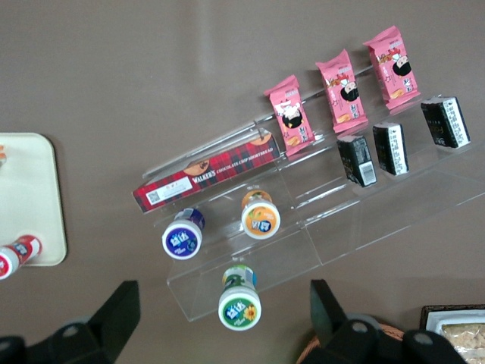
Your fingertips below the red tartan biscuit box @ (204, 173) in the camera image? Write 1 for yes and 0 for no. 1.
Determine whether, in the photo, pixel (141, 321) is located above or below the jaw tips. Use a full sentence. Pixel (141, 321) appears below the jaw tips in the photo.
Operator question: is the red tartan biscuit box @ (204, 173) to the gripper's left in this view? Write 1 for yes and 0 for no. 1
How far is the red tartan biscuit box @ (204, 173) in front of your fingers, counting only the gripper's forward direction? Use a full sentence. To be level with the red tartan biscuit box @ (204, 173), the gripper must still advance 30.4 cm.
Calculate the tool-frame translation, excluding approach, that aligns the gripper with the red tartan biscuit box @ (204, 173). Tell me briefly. It's 5.5 cm to the left and 2.9 cm up.
